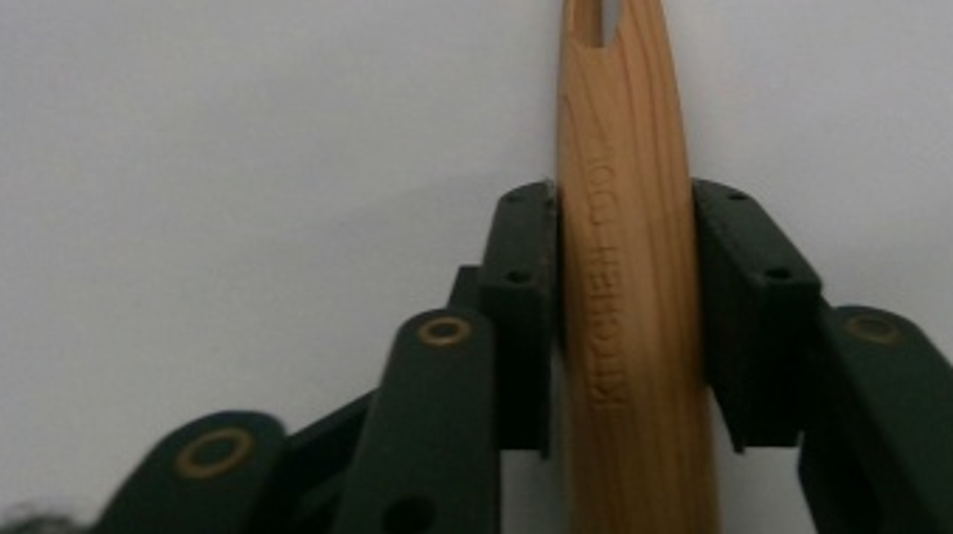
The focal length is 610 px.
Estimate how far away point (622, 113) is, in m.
0.09
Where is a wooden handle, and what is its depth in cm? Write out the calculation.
Pixel: (636, 411)
Endpoints: (563, 235), (692, 227)
Apparent span = √((692 − 563)² + (235 − 227)²) = 129 px
Real span ≈ 1.8 cm
Distance = focal length × real span ÷ apparent span = 610 × 1.8 ÷ 129 = 8.5 cm
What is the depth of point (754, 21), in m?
0.12
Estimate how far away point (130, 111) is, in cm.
11.7
